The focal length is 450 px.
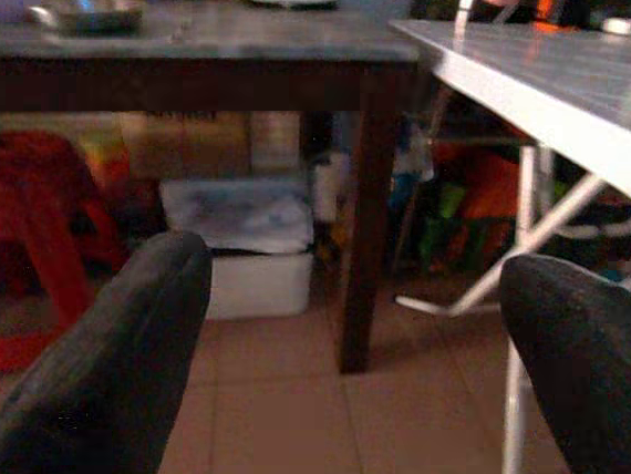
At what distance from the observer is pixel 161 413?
7.4cm

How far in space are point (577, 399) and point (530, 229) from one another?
766 mm

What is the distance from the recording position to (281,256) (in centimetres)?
103.1

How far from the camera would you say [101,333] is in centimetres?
6.4

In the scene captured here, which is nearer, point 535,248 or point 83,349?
point 83,349

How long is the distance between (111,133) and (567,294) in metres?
1.24

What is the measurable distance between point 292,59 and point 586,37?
1.799ft

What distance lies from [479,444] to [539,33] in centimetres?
78.7

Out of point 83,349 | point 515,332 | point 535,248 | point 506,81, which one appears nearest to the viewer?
point 83,349

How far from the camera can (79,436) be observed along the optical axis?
5.6 cm

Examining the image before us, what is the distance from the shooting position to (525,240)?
2.359ft

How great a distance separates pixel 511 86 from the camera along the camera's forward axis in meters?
0.45

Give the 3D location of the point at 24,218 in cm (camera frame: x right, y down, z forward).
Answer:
(-52.5, -3.3, 81.2)

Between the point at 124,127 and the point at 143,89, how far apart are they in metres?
0.54

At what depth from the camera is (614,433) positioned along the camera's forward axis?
62mm

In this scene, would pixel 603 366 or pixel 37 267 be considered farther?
pixel 37 267

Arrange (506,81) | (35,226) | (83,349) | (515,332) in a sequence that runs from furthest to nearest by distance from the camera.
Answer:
(35,226) → (506,81) → (515,332) → (83,349)

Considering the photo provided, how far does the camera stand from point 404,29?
77.4 centimetres

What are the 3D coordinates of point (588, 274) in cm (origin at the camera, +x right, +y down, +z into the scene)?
(5.0, 0.7, 8.0)

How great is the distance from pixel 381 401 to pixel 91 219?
78.2 centimetres

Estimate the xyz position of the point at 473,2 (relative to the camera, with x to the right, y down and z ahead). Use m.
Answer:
(0.319, -0.473, 0.879)

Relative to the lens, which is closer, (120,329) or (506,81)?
(120,329)

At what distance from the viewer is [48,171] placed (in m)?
0.83
